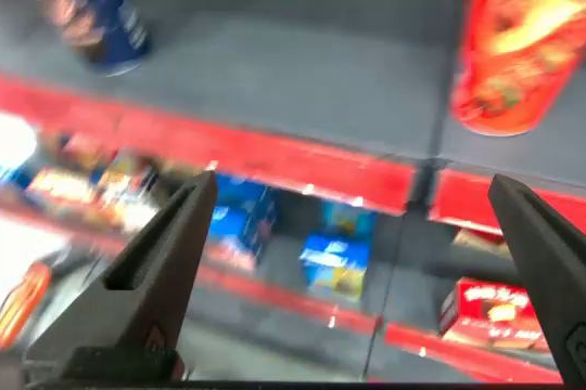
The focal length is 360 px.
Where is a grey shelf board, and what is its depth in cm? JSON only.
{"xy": [326, 70], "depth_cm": 32.9}
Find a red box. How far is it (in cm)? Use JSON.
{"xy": [487, 310], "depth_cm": 48.7}
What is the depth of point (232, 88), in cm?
32.2
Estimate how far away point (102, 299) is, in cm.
7.3
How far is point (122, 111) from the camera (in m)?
0.315
